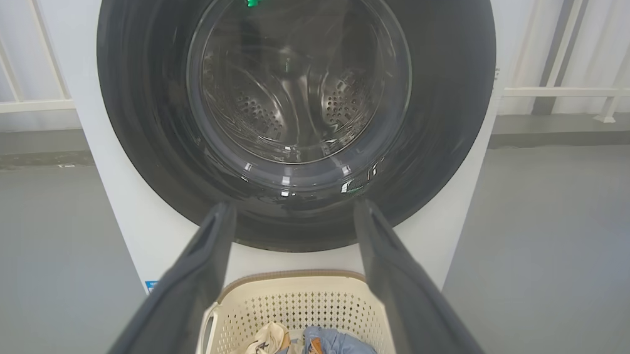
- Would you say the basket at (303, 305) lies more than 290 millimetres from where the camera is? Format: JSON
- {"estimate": true}
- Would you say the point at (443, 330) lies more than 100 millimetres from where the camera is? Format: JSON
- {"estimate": false}
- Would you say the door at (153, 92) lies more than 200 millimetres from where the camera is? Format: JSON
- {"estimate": true}
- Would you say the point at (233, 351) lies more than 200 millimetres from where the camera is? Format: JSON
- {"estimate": true}
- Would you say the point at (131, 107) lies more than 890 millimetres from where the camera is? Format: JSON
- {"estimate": false}
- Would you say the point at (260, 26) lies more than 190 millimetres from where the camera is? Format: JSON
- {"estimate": true}
